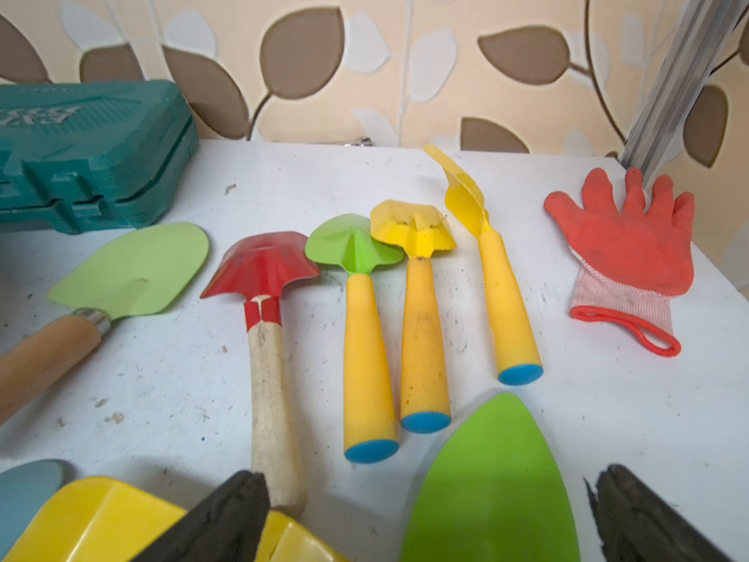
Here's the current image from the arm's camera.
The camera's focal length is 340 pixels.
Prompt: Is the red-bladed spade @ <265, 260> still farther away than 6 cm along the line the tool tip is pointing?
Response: Yes

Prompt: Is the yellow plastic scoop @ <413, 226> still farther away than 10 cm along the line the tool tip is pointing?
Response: Yes

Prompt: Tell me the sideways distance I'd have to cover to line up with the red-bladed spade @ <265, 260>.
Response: My estimate is 4.2 in to the left.

